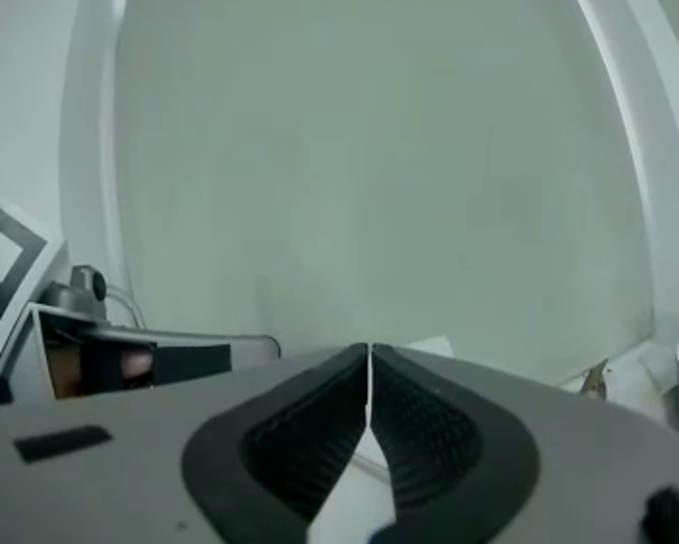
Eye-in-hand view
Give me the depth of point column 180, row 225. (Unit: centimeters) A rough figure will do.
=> Looks like 72 cm.
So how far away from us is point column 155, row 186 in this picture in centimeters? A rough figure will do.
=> Somewhere near 70 cm.
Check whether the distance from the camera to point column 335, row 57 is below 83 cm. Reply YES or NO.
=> YES
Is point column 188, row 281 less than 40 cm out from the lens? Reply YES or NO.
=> NO
